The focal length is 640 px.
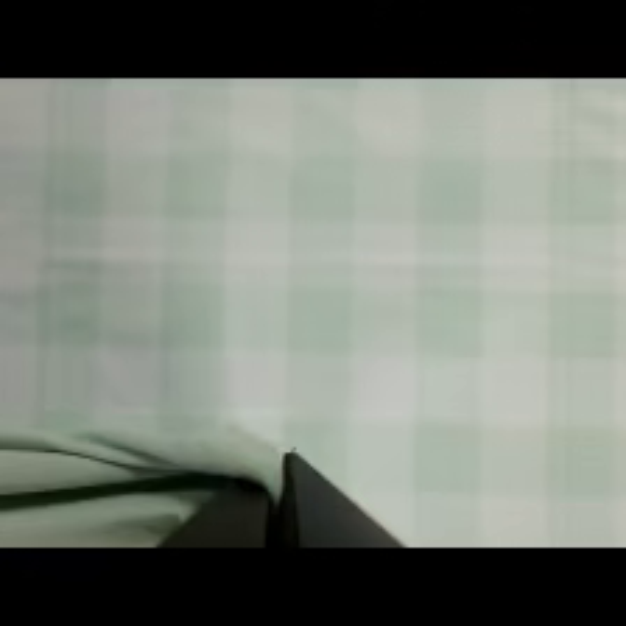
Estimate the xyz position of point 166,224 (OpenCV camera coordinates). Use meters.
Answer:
(-0.065, -0.076, 0.395)

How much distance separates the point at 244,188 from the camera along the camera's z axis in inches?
15.62

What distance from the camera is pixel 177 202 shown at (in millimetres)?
396

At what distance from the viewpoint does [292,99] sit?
0.403m

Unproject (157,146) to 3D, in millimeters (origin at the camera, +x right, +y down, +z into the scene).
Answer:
(-71, -125, 399)

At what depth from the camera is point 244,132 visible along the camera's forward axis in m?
0.400

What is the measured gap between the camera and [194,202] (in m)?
0.396

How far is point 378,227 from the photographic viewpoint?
1.293 feet

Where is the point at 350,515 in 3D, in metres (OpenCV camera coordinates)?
(0.018, 0.039, 0.150)

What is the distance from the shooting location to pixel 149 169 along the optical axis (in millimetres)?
398

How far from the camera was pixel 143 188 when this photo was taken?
397 mm

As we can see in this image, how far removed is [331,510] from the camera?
0.151 m
